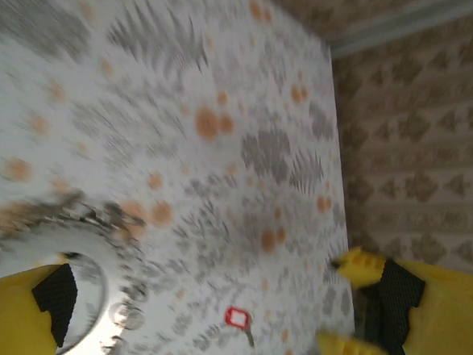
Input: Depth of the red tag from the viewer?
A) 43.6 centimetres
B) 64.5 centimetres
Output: A
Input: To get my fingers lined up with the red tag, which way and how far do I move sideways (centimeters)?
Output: Right by 2.0 centimetres.
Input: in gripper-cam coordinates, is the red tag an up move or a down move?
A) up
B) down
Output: B
